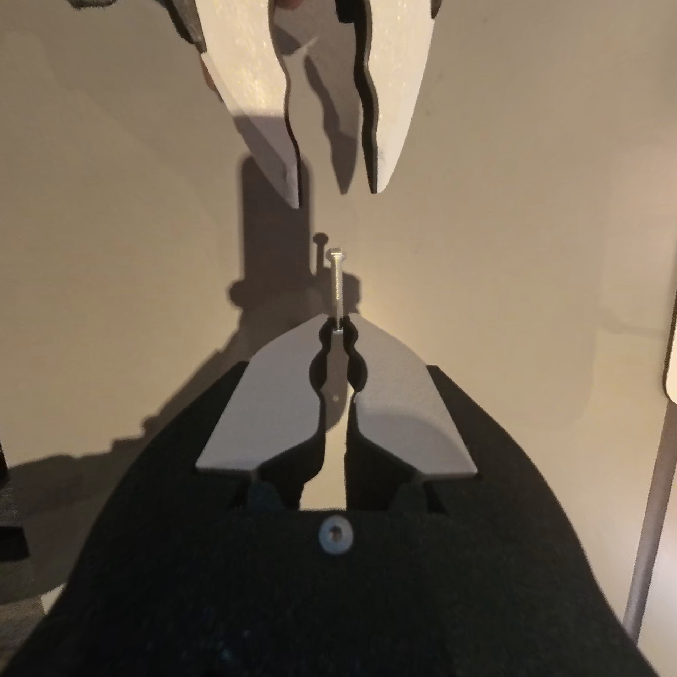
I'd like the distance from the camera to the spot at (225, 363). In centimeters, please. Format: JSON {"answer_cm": 22.4}
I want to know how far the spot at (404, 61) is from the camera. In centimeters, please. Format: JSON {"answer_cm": 10.2}
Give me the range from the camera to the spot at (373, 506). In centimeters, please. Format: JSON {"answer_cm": 25.6}
